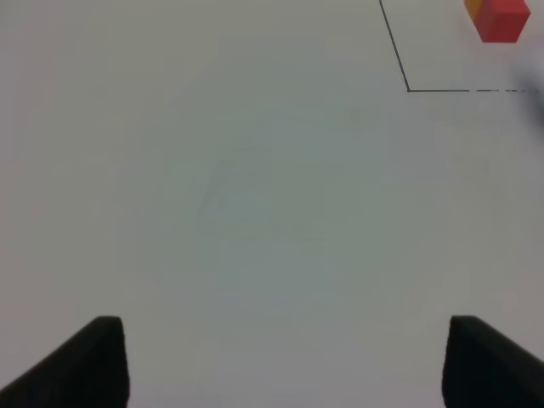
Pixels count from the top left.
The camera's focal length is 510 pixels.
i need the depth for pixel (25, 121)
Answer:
47.0 cm
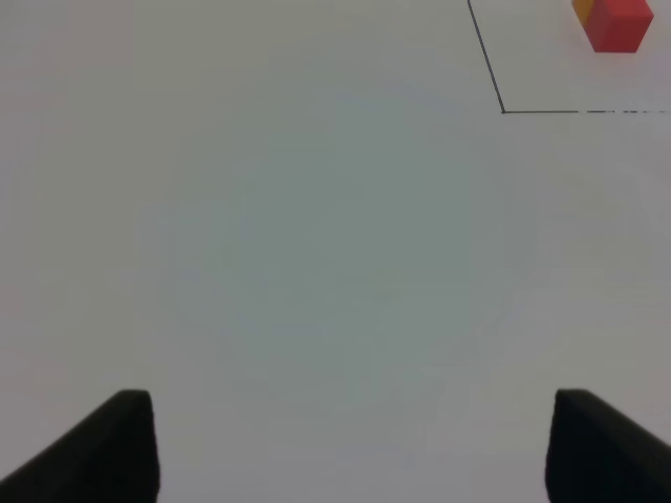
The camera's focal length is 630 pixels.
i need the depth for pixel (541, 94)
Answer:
54.2 cm
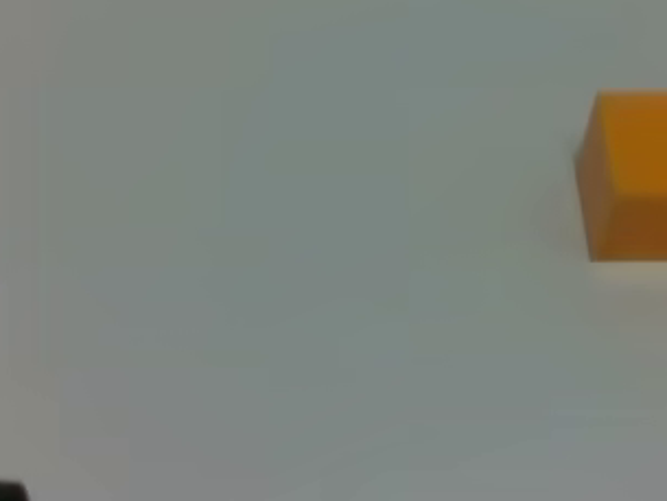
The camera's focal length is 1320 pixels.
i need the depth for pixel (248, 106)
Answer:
44.8 cm
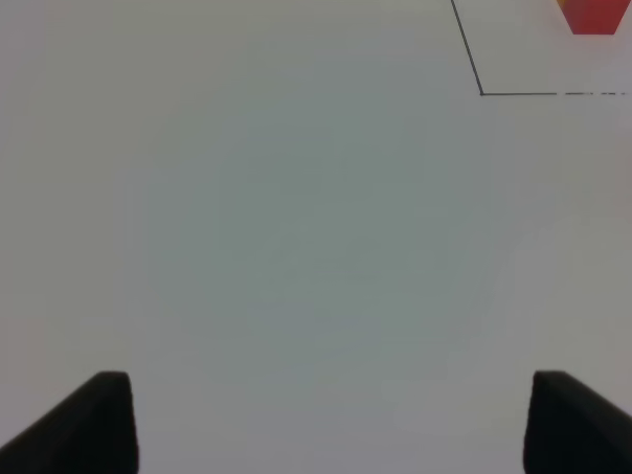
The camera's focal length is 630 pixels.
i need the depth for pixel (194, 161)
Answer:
46.4 cm
